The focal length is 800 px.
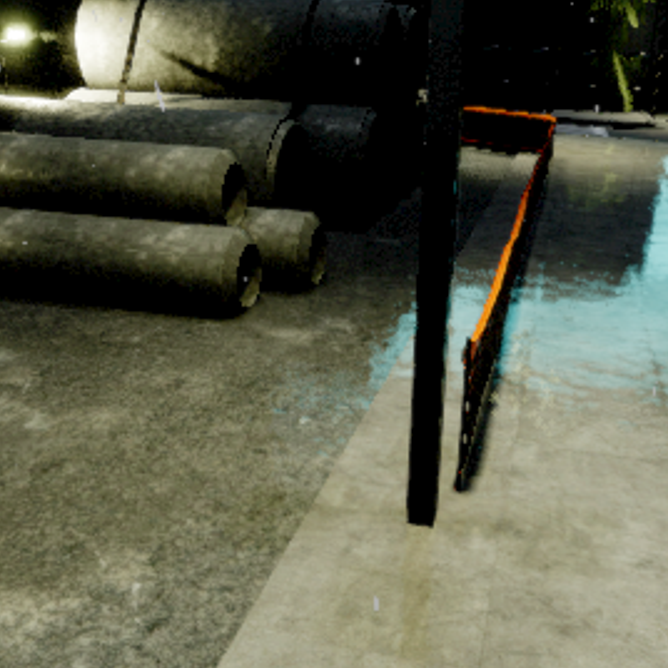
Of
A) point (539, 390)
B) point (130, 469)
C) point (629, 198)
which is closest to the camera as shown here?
point (130, 469)

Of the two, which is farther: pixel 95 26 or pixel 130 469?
pixel 95 26

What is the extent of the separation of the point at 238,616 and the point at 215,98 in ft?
37.8

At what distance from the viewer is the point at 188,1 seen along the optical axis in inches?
571

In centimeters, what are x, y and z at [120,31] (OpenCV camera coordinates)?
(-366, -534, 1464)

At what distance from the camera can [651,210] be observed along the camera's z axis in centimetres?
1529

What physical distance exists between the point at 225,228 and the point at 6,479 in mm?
4176

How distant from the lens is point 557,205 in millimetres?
15521

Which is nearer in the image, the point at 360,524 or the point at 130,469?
the point at 360,524

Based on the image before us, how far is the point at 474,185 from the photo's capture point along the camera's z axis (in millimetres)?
18349

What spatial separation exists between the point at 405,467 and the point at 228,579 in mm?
1567

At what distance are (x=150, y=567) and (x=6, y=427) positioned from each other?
2406 millimetres

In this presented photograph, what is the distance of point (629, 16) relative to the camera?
3824 centimetres

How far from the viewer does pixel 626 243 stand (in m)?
12.6

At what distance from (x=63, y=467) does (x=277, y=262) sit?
449cm

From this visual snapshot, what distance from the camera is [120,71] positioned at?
14935 millimetres

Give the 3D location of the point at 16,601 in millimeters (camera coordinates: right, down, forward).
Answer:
(-1750, 1506, 4681)

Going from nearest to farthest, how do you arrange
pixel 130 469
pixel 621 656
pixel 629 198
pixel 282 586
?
pixel 621 656 → pixel 282 586 → pixel 130 469 → pixel 629 198

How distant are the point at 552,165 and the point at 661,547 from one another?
17.5 metres

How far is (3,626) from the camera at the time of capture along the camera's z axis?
4.49m

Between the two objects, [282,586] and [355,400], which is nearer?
[282,586]

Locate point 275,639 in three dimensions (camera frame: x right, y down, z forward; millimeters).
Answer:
(-278, 1567, 4127)

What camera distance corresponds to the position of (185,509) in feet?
18.2
